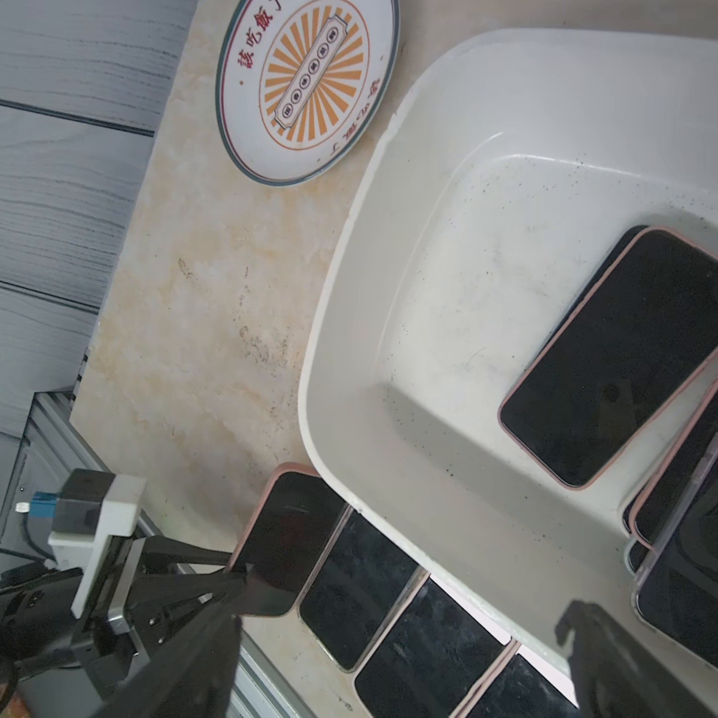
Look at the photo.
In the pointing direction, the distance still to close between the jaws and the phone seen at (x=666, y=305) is 6.6 inches.
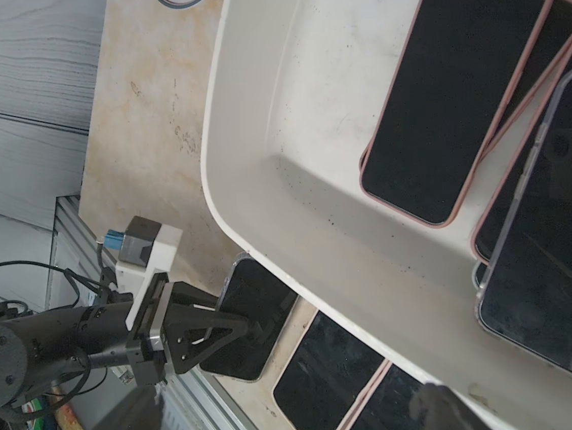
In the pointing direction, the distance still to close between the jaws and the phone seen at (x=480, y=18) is 6.3 inches.
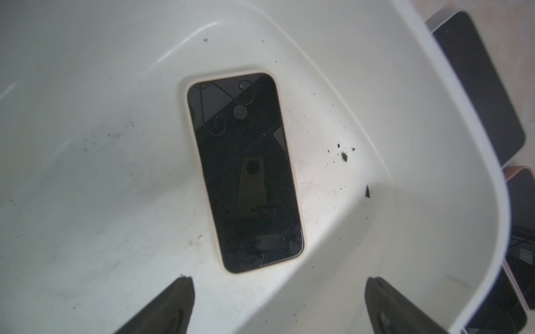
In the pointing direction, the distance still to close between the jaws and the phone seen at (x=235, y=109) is 3.6 inches.
